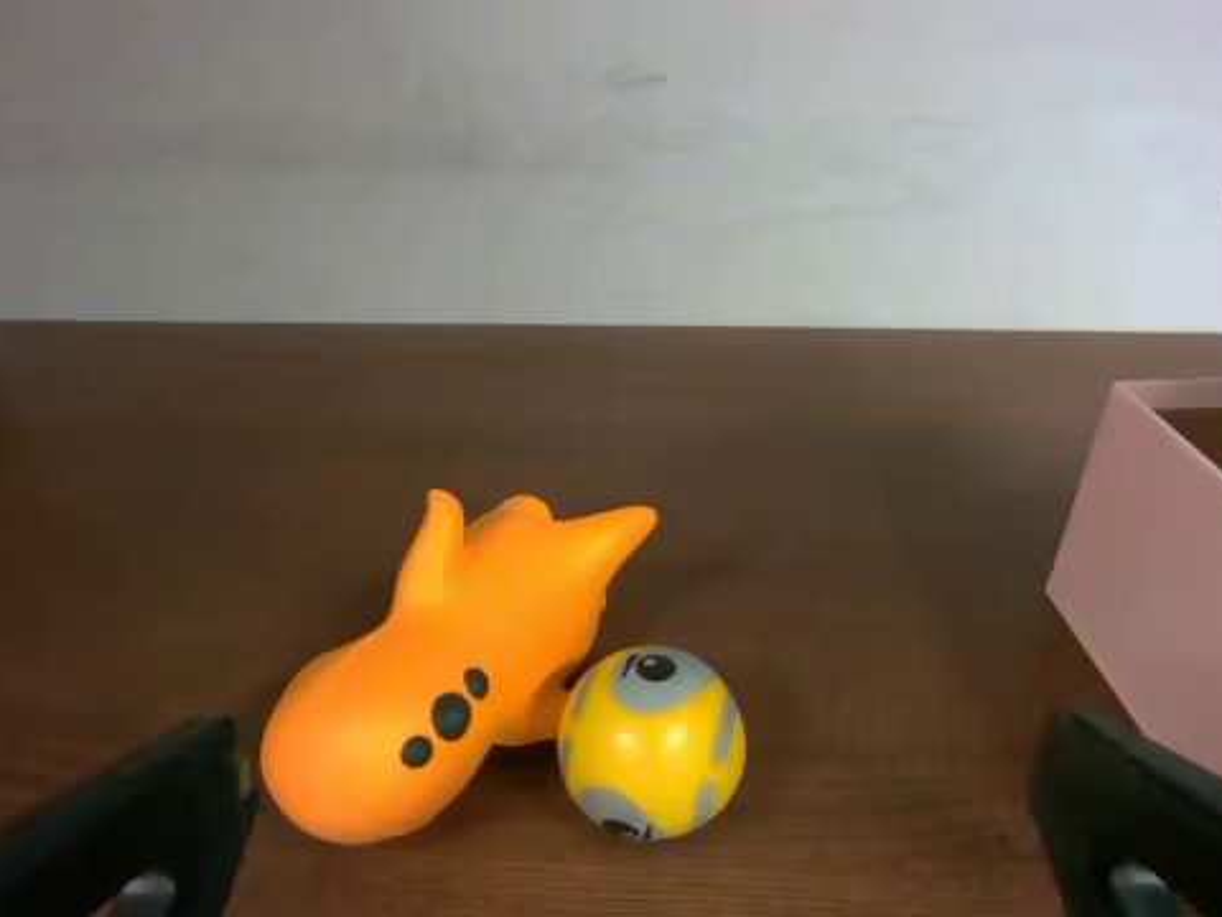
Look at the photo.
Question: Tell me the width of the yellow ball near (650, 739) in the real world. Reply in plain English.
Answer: The physical width of the yellow ball near (650, 739) comes out to 2.2 in.

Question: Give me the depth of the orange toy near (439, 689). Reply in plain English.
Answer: The estimated depth of the orange toy near (439, 689) from the camera is 9.8 in.

